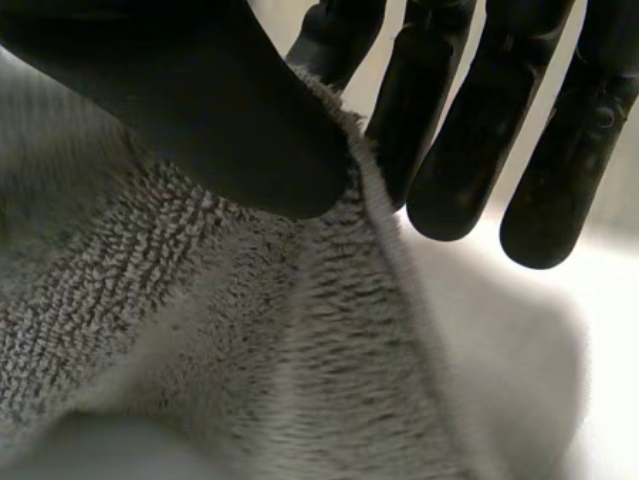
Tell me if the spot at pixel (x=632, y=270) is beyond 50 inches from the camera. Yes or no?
no
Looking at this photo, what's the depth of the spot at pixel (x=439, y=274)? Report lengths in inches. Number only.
21
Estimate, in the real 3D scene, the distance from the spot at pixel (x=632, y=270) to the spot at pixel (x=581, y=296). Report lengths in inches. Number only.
3
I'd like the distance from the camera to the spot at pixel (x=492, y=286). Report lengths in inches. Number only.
20
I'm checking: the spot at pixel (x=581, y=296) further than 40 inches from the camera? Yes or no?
no
